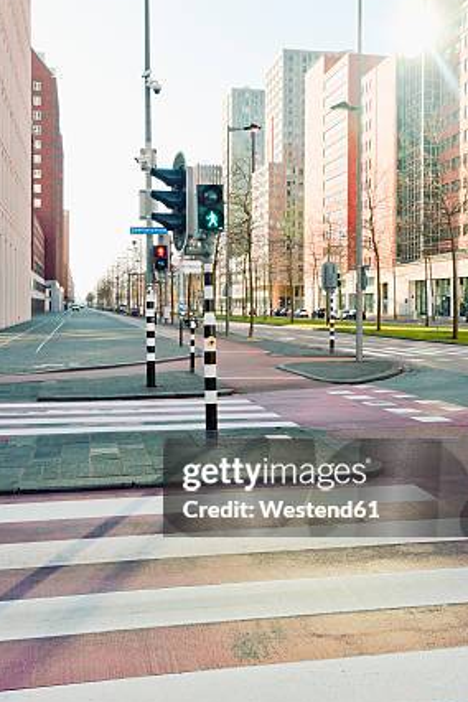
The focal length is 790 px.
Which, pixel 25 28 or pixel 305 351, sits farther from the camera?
pixel 25 28

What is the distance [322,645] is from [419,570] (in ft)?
4.31

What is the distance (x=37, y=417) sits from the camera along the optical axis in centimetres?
1179

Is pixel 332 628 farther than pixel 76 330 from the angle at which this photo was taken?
No

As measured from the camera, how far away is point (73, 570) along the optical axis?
5.10m

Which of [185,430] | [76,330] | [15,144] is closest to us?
[185,430]

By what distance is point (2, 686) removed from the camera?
3596mm

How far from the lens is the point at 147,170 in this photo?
16.0 m

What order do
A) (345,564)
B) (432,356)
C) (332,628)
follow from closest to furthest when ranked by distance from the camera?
1. (332,628)
2. (345,564)
3. (432,356)

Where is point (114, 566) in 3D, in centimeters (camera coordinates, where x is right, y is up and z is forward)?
(-77, -139, 518)

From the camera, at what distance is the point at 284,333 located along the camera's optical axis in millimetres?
48597

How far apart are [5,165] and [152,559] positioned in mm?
49223

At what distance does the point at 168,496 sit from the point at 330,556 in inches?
79.7

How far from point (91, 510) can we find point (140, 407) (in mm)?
6612

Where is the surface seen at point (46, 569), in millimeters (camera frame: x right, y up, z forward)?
(-1191, -1389, 5120)

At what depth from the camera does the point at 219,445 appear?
29.5 ft

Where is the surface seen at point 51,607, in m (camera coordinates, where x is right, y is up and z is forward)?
(-1.01, -1.43, 4.49)

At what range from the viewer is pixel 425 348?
31.7m

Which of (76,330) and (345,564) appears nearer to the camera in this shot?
(345,564)

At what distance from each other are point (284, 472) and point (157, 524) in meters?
1.88

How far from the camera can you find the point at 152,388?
50.5ft

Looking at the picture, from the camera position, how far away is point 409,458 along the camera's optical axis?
8.57 metres

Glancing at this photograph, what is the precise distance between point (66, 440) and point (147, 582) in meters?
4.94
